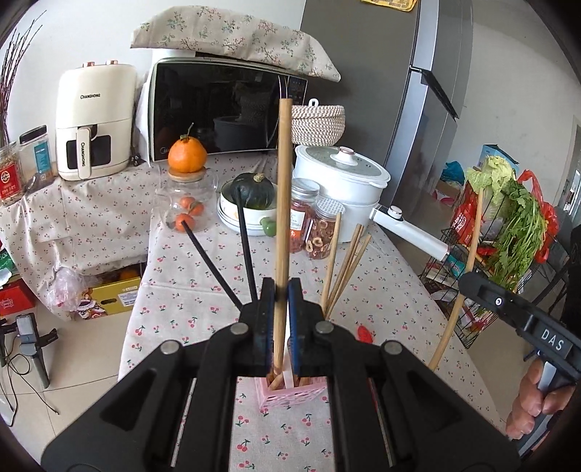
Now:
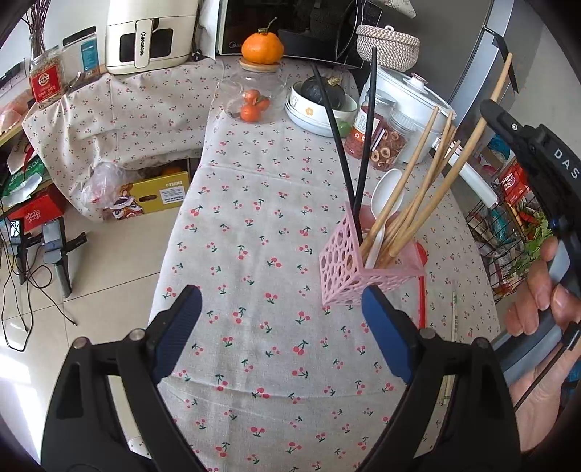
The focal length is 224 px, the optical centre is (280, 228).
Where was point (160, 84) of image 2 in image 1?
[105, 192]
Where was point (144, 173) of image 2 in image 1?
[102, 278]
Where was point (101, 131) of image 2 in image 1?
[58, 238]
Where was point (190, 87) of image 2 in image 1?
[132, 194]
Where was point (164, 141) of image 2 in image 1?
[116, 248]
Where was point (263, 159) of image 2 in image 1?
[196, 273]
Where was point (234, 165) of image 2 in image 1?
[170, 283]
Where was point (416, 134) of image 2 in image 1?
[347, 215]
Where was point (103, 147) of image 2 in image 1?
[62, 253]
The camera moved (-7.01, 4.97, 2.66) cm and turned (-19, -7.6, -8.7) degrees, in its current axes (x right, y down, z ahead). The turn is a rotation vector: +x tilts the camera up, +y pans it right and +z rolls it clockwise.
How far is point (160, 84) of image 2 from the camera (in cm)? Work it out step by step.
Match in image 1: (105, 192)
Lens distortion: too large to triangulate
Estimated depth: about 39.7 cm
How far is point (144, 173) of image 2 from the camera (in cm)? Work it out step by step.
Match in image 1: (102, 278)
Lens distortion: too large to triangulate
Estimated depth: about 52.8 cm
